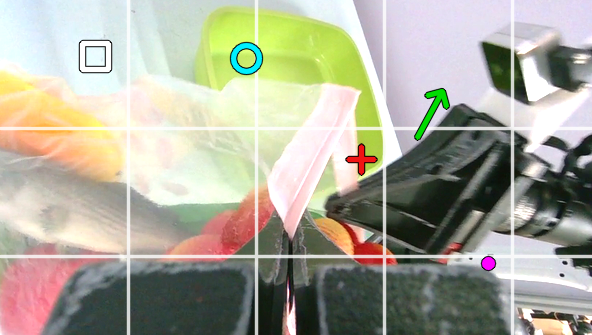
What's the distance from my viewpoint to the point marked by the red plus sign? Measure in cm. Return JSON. {"estimate_cm": 59.0}
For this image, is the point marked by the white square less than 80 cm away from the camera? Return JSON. {"estimate": true}
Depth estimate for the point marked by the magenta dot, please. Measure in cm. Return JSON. {"estimate_cm": 50.0}
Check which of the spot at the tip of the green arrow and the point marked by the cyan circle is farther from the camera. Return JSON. {"estimate": "spot at the tip of the green arrow"}
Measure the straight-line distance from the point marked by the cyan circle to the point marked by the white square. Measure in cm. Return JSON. {"estimate_cm": 22.0}
